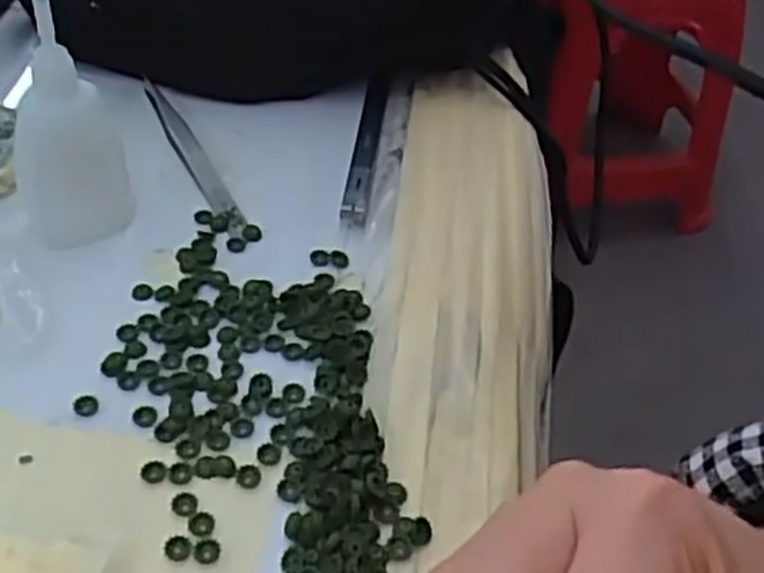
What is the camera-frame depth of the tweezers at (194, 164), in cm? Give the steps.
Edges: (145, 79), (239, 232)
Physical size across the line of sight ~ 8.4 cm
Apparent size = sqrt((239 - 145)**2 + (232 - 79)**2) = 180 px
Focal length ~ 930 px
Depth = focal length * physical size / apparent size = 930 * 8.4 / 180 = 43.4 cm
